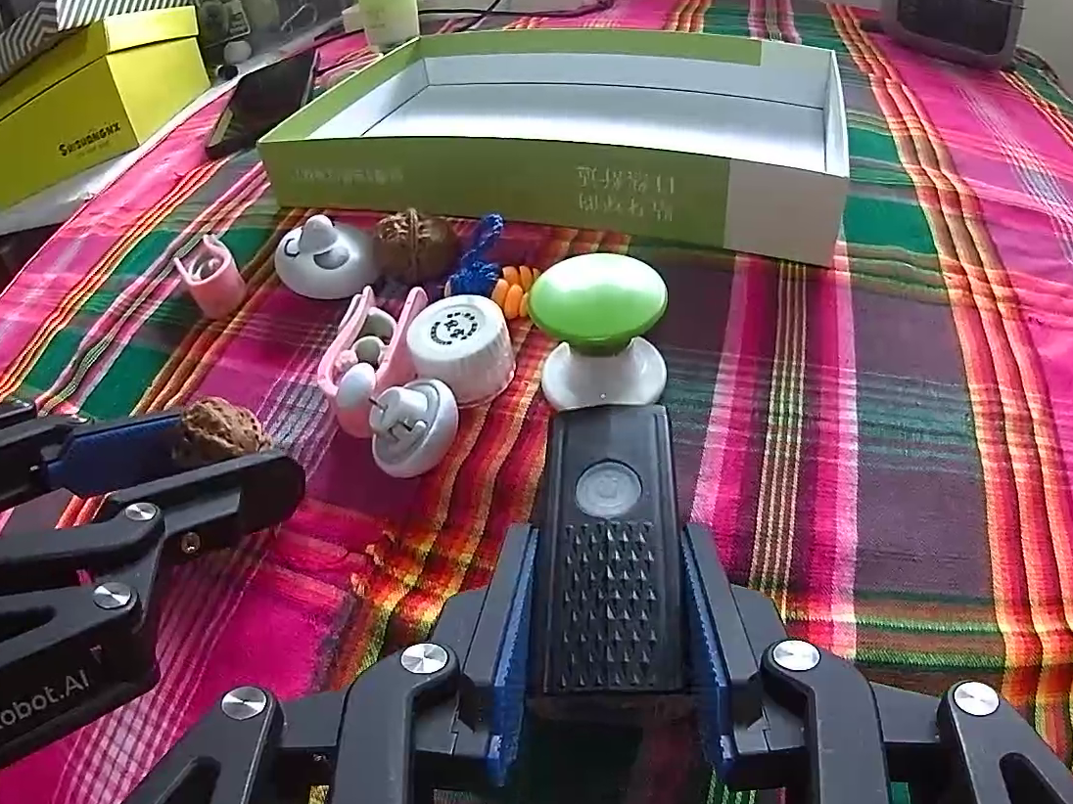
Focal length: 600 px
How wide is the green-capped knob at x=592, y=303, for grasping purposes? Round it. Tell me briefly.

I'd put it at 3 centimetres.

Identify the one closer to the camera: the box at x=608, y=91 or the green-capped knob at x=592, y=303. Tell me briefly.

The green-capped knob, by the look of it.

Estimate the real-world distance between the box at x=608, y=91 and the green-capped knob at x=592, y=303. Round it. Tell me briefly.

Estimated: 21 centimetres.

